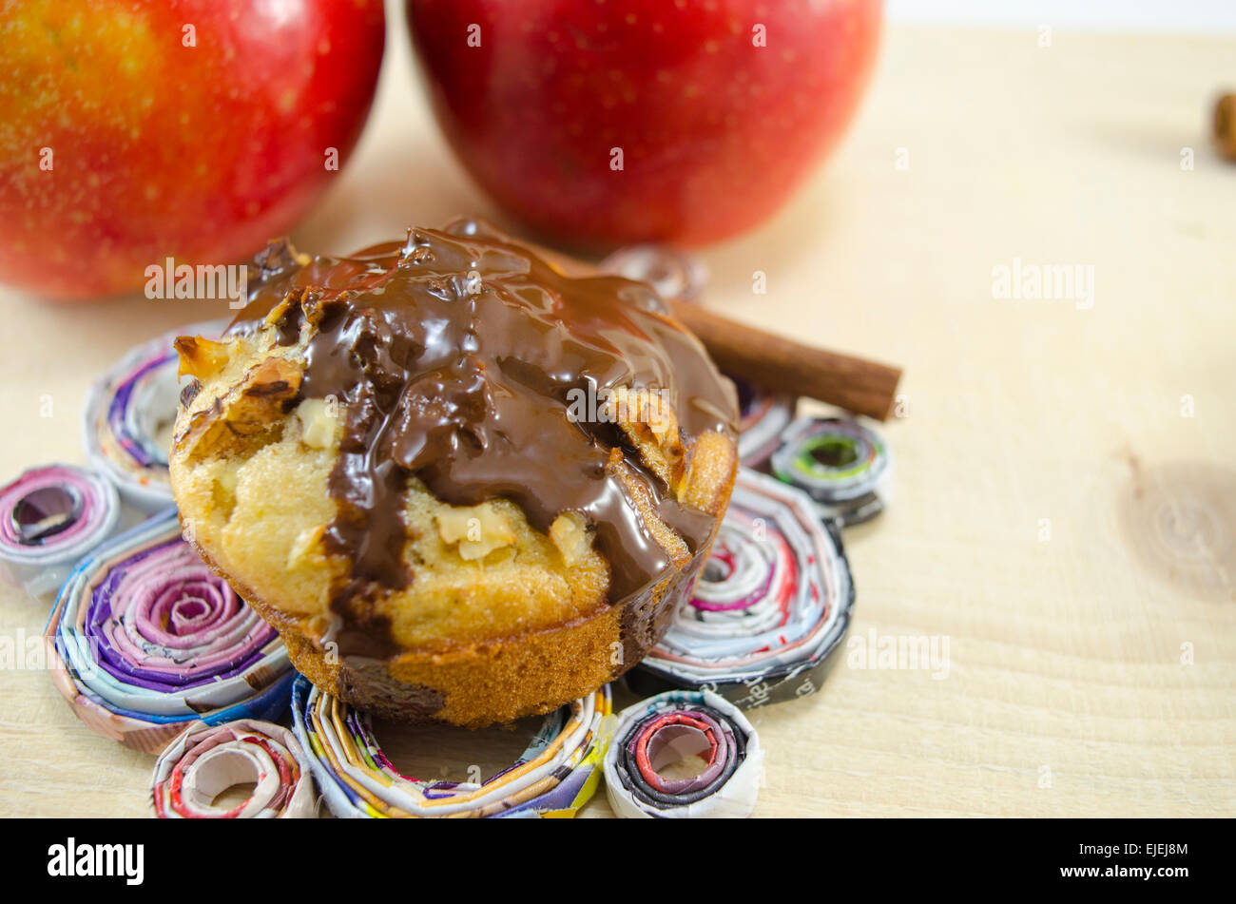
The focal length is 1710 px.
- What is the depth value of the cinnamon stick at (792, 363)? I need it in centimeters. Use a full sentence.
- In this image, the depth of the cinnamon stick at (792, 363) is roughly 28 centimeters.
- From the camera, how far is the colorful paper spiral at (403, 796)? I need it in centimeters. Use a full sentence.
- The colorful paper spiral at (403, 796) sits 22 centimeters from the camera.
- Is the point at (356, 494) less than 45 centimeters out from the lens?
- yes
- Report the point-to-point distance between the colorful paper spiral at (403, 796) and the cinnamon stick at (792, 363). I need it in centimeters. Use a full sentence.
- Measured in 3D, the distance from the colorful paper spiral at (403, 796) to the cinnamon stick at (792, 363) is 10 centimeters.
- What is the depth value of the chocolate glazed muffin? I need it in centimeters. Use a full sentence.
- Along the camera's viewing axis, the chocolate glazed muffin is 21 centimeters out.
- How far does the camera sit from the point at (328, 629)? I need it in centimeters. Use a full sentence.
- The distance from the camera to the point at (328, 629) is 21 centimeters.
